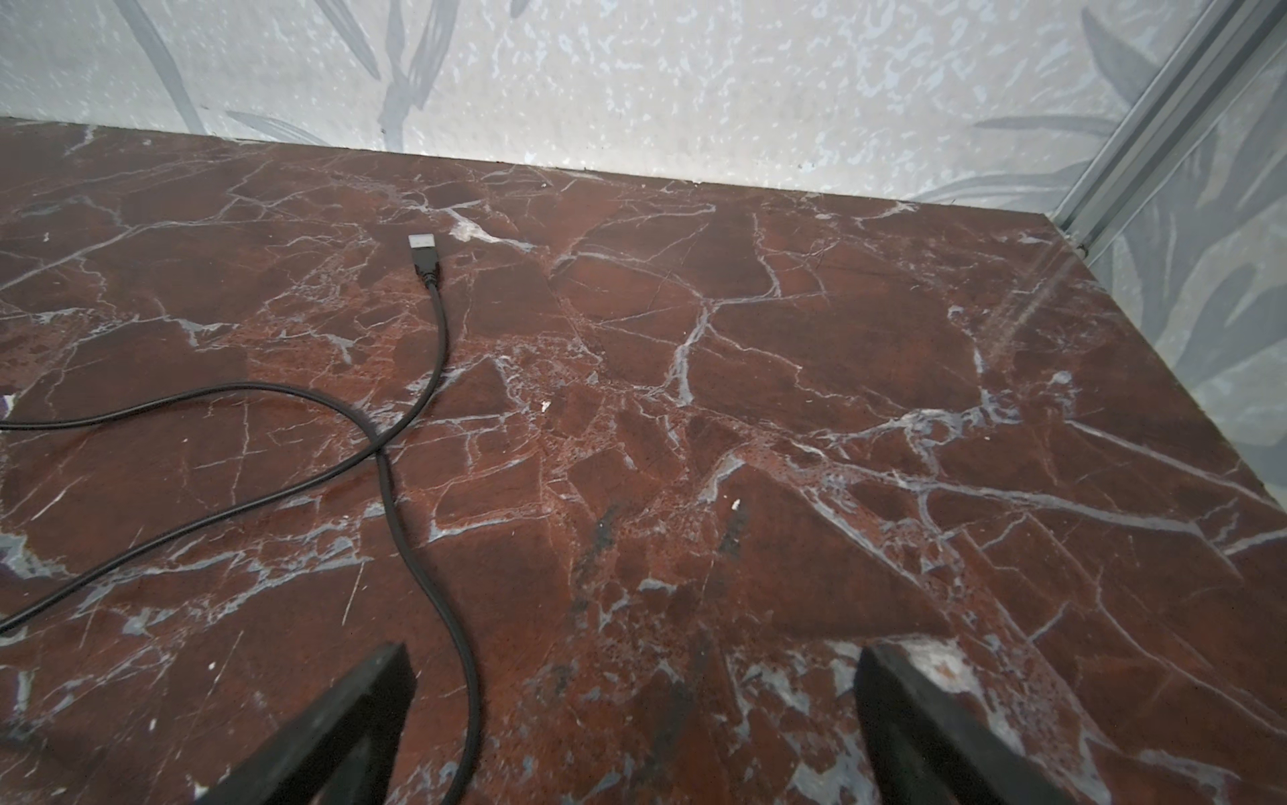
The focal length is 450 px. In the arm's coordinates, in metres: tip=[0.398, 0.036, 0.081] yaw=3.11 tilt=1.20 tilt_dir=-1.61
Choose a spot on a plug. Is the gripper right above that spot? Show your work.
Plug: pixel (422, 241)
Where the gripper would land: (617, 728)
Error right in the picture ~ -0.131 m
Error up in the picture ~ 0.253 m
Picture right, in the arm's axes = (cos(yaw), sin(yaw)) = (cos(3.11), sin(3.11)) = (-1.000, 0.032)
Picture up, in the arm's axes = (-sin(yaw), cos(yaw)) = (-0.032, -1.000)
Move = error right * picture right + error up * picture up = -0.131 * (-1.000, 0.032) + 0.253 * (-0.032, -1.000) = (0.123, -0.257) m
Goal = tip + move = (0.398, 0.036) + (0.123, -0.257) = (0.521, -0.221) m
Length of the move = sqrt(0.123**2 + (-0.257)**2) = 0.285 m
Lined up (within 0.02 m)? 0.285 >= 0.02, so no
